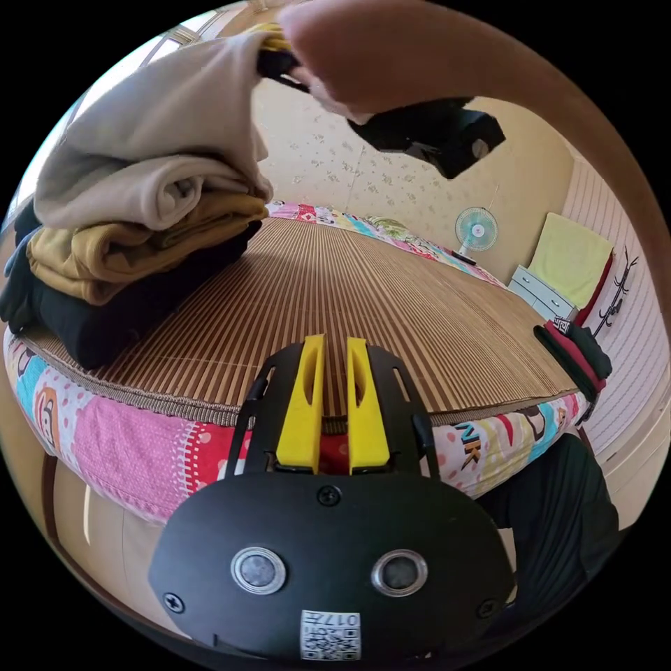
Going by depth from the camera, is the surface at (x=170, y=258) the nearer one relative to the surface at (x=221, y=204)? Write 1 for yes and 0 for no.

1

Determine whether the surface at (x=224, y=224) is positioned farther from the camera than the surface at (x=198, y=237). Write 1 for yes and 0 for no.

1

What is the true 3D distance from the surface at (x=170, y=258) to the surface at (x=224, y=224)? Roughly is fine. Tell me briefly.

Approximately 90 millimeters.

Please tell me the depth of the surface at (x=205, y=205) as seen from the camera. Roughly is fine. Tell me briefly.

The camera is 155 millimeters from the surface at (x=205, y=205).

